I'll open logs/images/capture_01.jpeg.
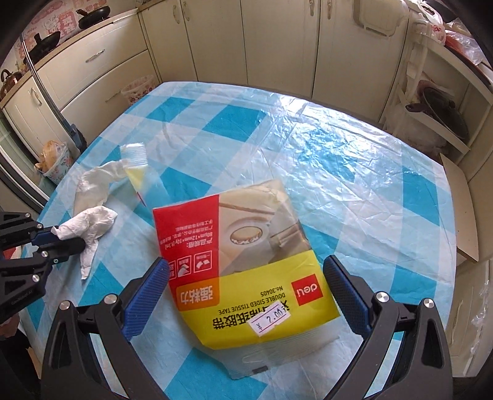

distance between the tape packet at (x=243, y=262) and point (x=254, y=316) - 3.2cm
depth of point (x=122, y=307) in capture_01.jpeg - 5.9cm
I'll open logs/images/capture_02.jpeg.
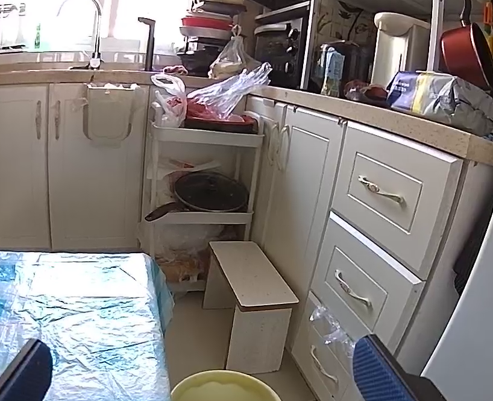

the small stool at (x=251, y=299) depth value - 94.2cm
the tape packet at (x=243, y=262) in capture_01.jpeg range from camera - 10.5cm
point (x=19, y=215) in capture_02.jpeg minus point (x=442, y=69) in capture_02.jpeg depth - 47.6cm
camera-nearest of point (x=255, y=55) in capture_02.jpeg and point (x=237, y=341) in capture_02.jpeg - point (x=237, y=341) in capture_02.jpeg
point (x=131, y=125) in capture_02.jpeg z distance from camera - 122.2cm
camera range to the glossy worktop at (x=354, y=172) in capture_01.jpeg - 15.2cm
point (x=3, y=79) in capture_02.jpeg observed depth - 107.4cm
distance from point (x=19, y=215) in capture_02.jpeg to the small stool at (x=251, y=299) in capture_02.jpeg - 97.0cm
